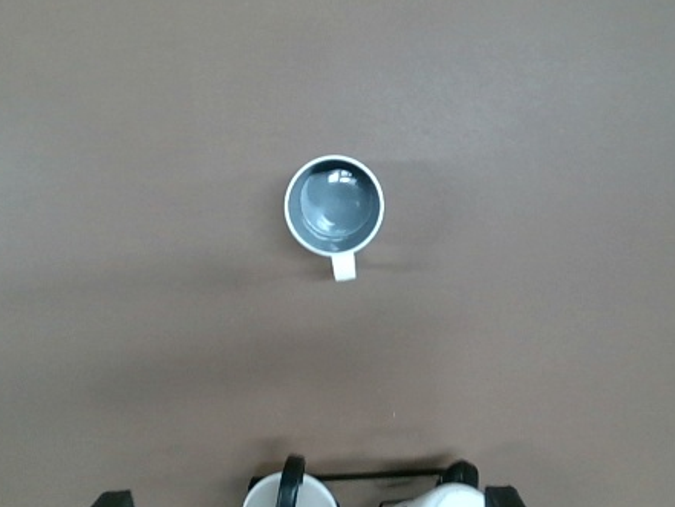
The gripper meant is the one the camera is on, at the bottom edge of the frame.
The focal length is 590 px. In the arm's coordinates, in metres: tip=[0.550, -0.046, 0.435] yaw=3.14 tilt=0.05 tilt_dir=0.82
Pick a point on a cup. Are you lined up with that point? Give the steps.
Cup: pixel (334, 196)
Spot straight below the gripper: (349, 278)
Offset right in the image ≈ -0.014 m
Offset up in the image ≈ 0.078 m
Image right, in the arm's axes = (cos(yaw), sin(yaw)) = (cos(3.14), sin(3.14)) = (-1.000, 0.002)
Image up, in the arm's axes = (-sin(yaw), cos(yaw)) = (-0.002, -1.000)
Move = offset right · image right + offset up · image up = -0.014 · (-1.000, 0.002) + 0.078 · (-0.002, -1.000) = (0.014, -0.078) m
Target = tip + move = (0.550, -0.046) + (0.014, -0.078) = (0.564, -0.124) m
Distance to move = √(0.014² + (-0.078)²) = 0.079 m
Lined up (within 0.02 m)? 0.079 ≥ 0.02, so no
